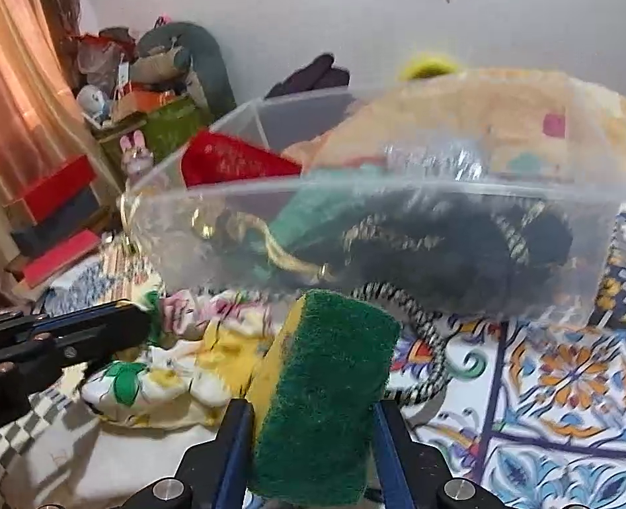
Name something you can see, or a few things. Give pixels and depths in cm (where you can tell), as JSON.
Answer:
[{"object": "striped cord", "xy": [427, 359]}, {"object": "sponge", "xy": [328, 398], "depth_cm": 10.8}, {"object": "clear bin", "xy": [387, 233]}]

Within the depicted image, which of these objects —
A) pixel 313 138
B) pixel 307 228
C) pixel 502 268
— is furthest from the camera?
pixel 313 138

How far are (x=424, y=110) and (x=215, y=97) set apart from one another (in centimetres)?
162.3

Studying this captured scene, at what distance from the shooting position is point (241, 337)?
0.156m

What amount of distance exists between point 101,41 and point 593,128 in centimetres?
215.0

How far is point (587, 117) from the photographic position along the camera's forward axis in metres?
0.166

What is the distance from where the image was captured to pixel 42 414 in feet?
0.656

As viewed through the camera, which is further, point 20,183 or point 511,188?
point 20,183

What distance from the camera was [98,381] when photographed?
14.7cm

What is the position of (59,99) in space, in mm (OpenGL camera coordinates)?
(-1150, 762, -1536)

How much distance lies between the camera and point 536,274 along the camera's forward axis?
0.149 metres

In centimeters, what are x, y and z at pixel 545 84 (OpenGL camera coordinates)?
(15.3, 12.0, -22.6)

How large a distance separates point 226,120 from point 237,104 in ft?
5.514

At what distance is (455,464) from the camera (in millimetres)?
126

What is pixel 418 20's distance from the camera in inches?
52.30

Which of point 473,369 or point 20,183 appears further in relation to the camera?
point 20,183

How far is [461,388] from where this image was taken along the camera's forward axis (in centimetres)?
15.2

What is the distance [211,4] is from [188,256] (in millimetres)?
1800
